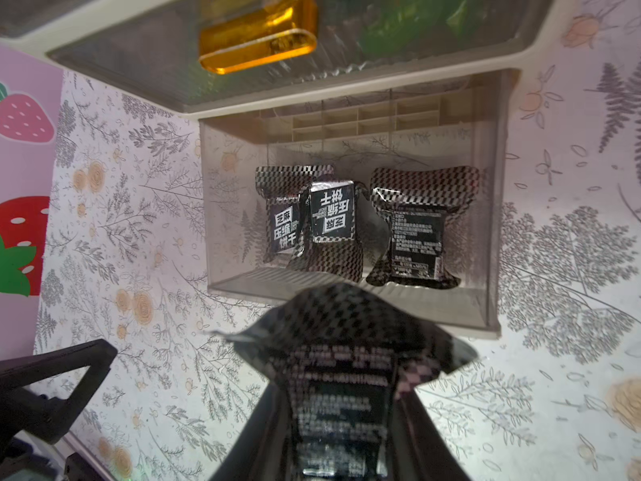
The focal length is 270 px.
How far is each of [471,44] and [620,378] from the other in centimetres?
19.9

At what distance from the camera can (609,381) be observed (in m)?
0.155

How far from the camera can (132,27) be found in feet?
0.338

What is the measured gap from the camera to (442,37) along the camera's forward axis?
102 mm

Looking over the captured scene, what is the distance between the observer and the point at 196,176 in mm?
303

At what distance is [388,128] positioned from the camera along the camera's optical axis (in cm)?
20.9

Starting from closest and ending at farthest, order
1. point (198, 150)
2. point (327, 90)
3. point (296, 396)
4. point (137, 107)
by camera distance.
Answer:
point (296, 396) < point (327, 90) < point (198, 150) < point (137, 107)

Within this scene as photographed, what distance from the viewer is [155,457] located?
34.9 cm

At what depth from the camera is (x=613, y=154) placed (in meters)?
0.150

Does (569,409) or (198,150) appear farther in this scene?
(198,150)

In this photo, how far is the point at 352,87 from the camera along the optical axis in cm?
13.4

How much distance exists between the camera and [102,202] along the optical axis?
14.94 inches

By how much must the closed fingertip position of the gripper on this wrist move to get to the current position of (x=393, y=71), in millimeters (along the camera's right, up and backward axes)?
(28, 122, -26)

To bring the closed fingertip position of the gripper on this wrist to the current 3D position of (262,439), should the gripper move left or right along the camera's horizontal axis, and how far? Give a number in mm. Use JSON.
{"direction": "left", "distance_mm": 19}

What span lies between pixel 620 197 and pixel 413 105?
139 mm

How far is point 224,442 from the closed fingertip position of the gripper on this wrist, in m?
0.273

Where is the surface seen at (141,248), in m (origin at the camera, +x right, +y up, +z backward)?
(-0.219, -0.009, -0.348)

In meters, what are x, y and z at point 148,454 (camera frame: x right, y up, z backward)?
(-0.214, -0.249, -0.355)

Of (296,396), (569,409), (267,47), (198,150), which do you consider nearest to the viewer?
(296,396)

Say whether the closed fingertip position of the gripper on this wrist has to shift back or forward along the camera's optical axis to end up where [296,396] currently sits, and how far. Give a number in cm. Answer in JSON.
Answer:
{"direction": "back", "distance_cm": 2.1}

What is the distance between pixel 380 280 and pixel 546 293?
10.7 cm

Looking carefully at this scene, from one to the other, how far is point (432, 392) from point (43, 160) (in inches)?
25.36

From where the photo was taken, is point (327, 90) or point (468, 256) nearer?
point (327, 90)

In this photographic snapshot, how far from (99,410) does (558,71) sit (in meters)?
0.608

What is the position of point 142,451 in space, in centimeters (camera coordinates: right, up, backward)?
(-22.4, -24.9, -36.0)

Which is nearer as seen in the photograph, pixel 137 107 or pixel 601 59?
pixel 601 59

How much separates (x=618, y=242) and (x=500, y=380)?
109 millimetres
